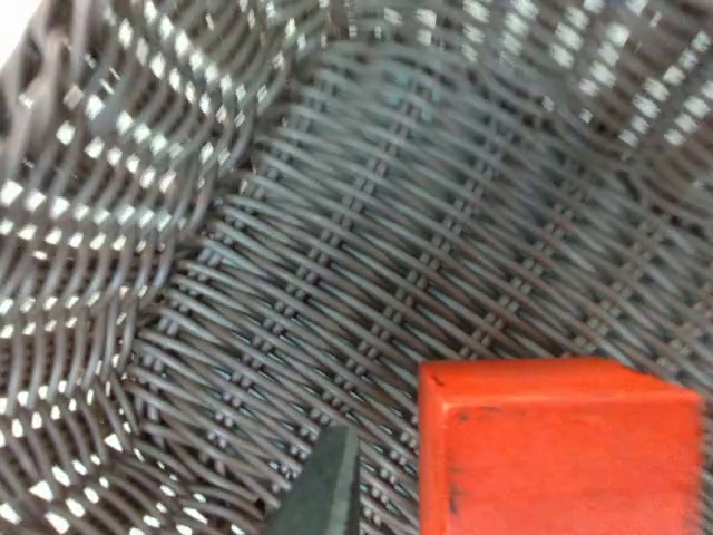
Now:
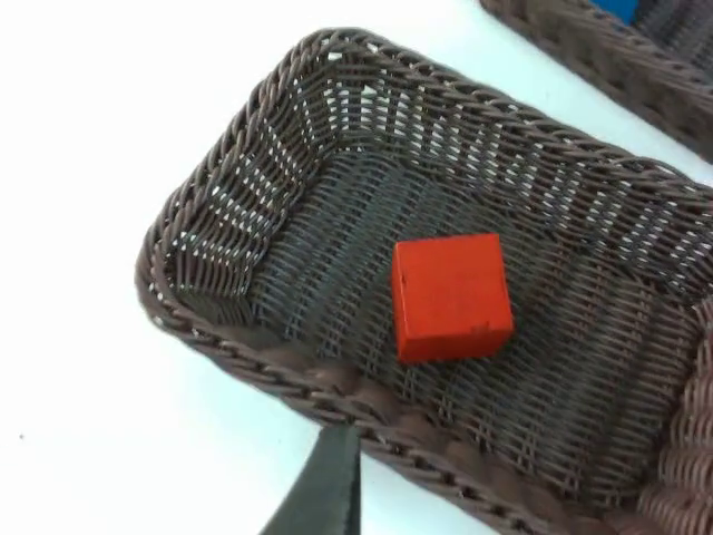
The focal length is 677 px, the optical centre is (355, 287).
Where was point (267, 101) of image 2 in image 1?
out of view
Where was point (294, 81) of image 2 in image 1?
out of view
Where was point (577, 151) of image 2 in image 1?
out of view
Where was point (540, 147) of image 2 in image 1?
out of view
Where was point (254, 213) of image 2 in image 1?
[130, 210]
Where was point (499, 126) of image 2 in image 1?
out of view
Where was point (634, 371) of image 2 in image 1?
out of view
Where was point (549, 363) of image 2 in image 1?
out of view
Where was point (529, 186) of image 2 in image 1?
out of view
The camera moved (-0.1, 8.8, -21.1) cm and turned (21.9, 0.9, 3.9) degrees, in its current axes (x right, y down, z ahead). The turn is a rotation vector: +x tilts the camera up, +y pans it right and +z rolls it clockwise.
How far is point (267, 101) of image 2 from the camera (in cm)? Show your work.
Match in image 1: out of view, so can't triangulate
Estimated depth ≈ 34.8 cm
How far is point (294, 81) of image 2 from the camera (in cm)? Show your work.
Match in image 1: out of view, so can't triangulate
Estimated depth ≈ 36.0 cm
